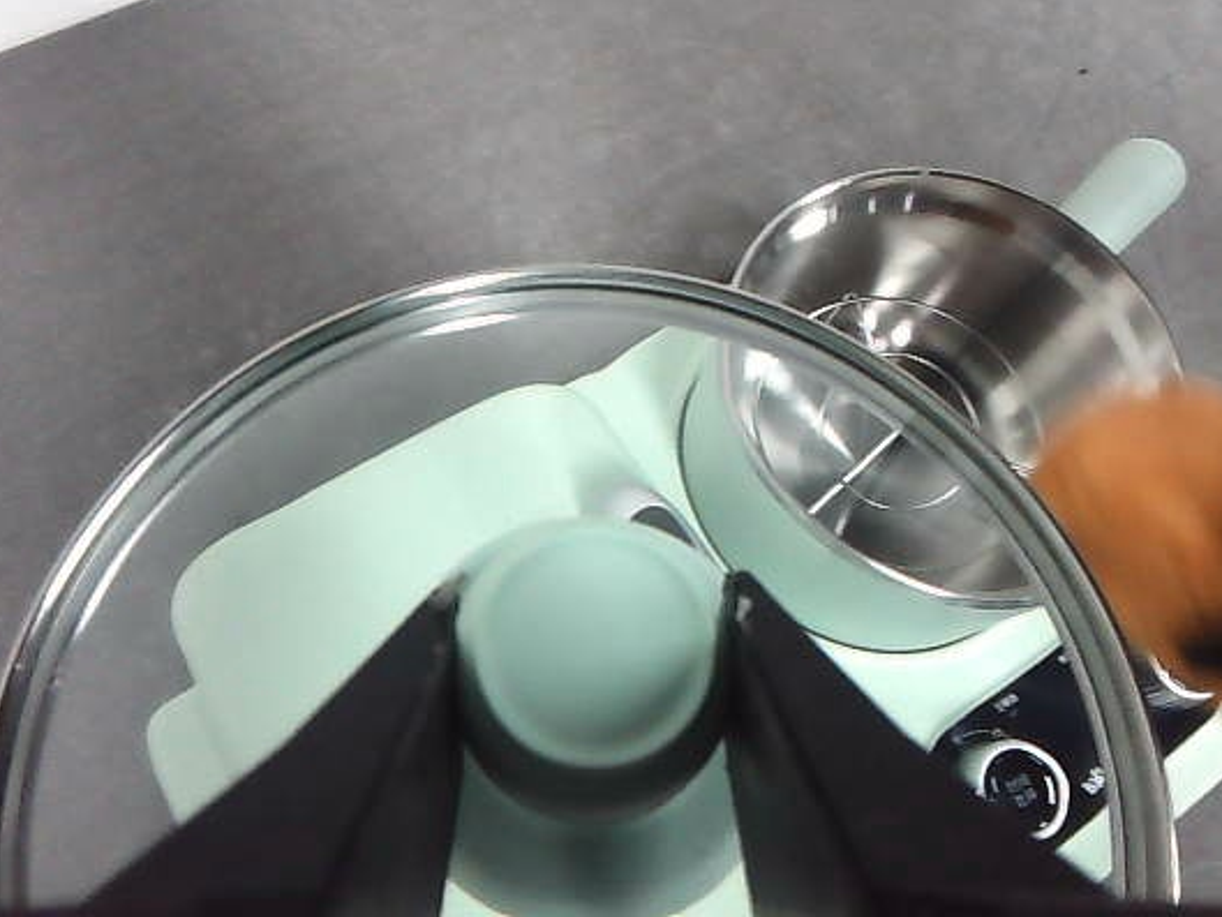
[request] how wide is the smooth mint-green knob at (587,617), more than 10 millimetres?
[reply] yes
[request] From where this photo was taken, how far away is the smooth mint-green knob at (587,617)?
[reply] 4.4 inches
